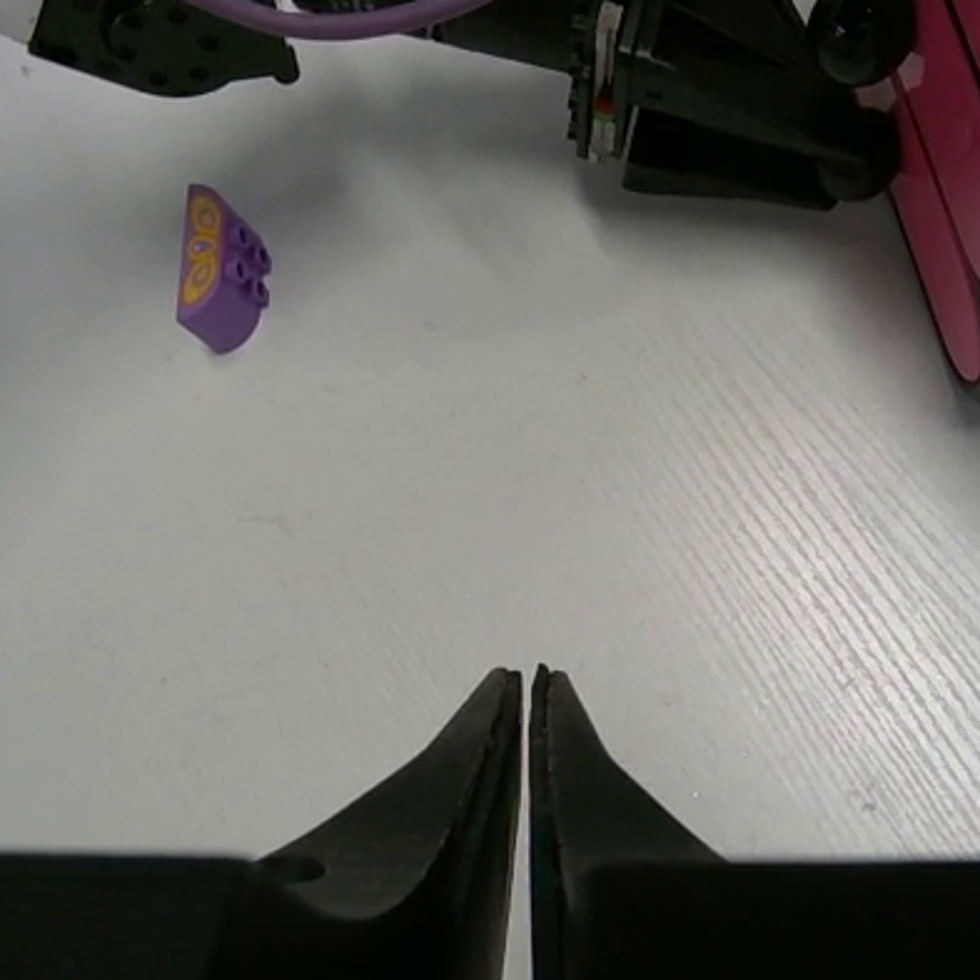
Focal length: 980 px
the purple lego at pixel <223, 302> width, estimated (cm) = 3.6
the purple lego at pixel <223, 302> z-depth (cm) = 40.0
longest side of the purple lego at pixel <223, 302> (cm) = 5.9
